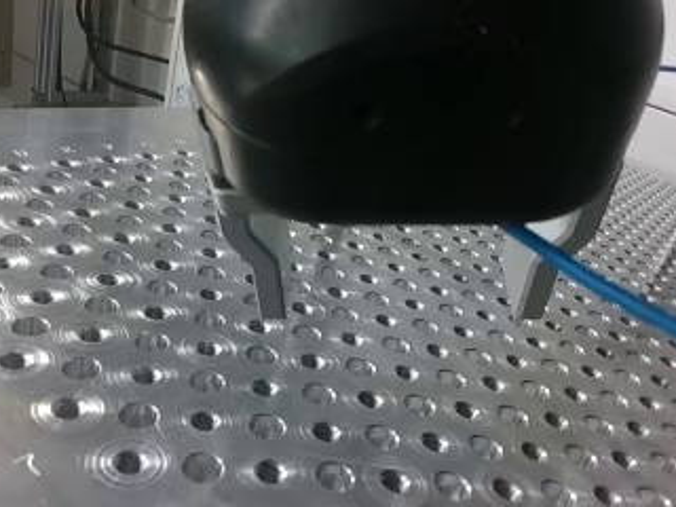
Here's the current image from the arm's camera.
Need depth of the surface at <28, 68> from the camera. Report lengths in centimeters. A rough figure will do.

Its depth is about 240 cm.

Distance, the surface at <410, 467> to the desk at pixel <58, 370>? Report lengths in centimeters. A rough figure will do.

Estimated: 8 cm.

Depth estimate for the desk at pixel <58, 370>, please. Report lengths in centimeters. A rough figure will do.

15 cm from the camera.

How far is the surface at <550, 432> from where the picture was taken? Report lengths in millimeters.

The surface at <550, 432> sits about 175 mm away.

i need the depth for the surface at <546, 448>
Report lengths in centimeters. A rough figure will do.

About 17 cm from the camera.

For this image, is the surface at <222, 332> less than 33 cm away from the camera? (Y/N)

Y

